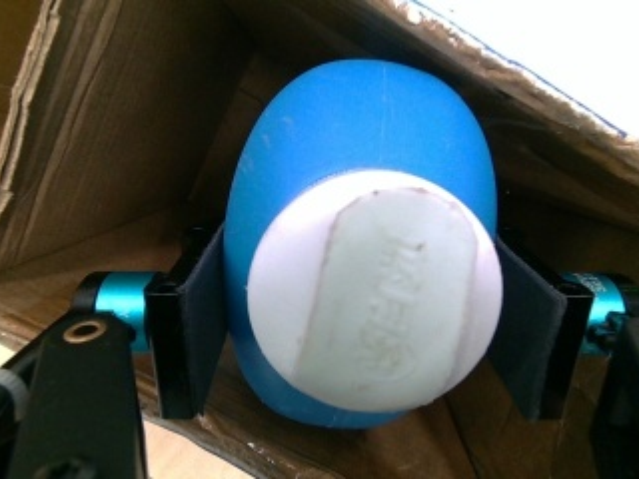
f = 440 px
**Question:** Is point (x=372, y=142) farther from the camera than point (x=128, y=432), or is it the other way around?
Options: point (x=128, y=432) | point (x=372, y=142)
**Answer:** point (x=372, y=142)

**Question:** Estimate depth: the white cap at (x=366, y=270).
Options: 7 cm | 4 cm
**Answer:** 7 cm

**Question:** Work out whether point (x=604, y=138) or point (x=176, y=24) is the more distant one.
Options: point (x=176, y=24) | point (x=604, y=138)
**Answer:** point (x=176, y=24)

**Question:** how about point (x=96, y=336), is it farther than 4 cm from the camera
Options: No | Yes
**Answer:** Yes

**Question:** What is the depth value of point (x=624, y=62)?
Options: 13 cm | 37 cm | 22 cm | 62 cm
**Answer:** 22 cm

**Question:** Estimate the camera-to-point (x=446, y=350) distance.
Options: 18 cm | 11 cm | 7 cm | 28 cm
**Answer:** 7 cm

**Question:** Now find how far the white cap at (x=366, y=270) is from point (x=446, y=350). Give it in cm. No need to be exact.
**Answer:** 2 cm

